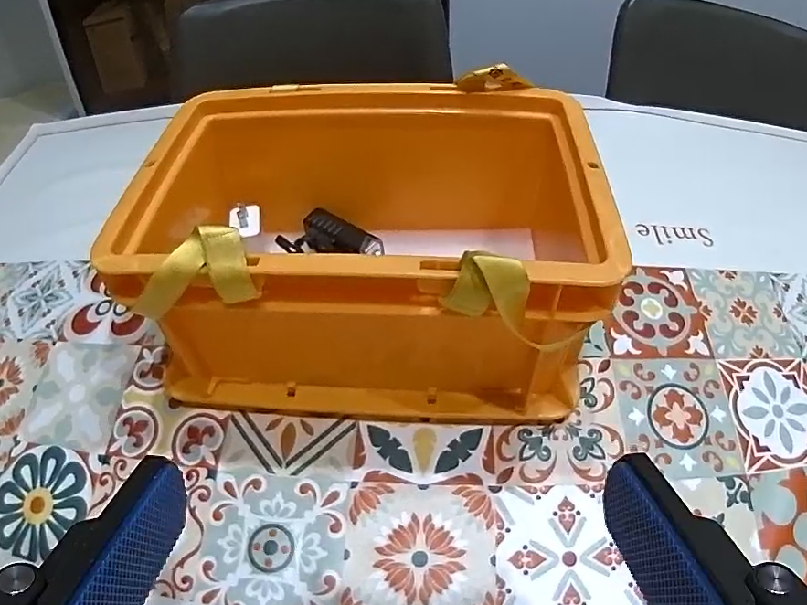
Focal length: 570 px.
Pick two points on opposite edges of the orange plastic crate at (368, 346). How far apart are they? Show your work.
Actual size ≈ 23.7 cm
Opposite edges: (361, 83), (361, 418)
Size in pixels = 418 - 83 = 335 px
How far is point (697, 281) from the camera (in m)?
0.451
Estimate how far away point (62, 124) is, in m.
0.698
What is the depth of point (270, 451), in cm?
36.6
